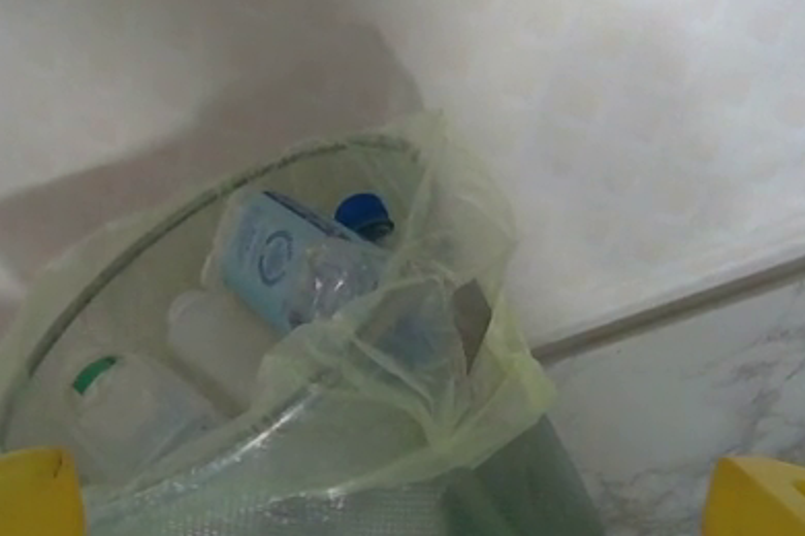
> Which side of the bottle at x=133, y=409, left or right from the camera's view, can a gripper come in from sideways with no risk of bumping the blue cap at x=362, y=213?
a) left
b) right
a) left
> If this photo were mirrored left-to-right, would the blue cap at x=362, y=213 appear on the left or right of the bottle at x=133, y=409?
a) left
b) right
a) left
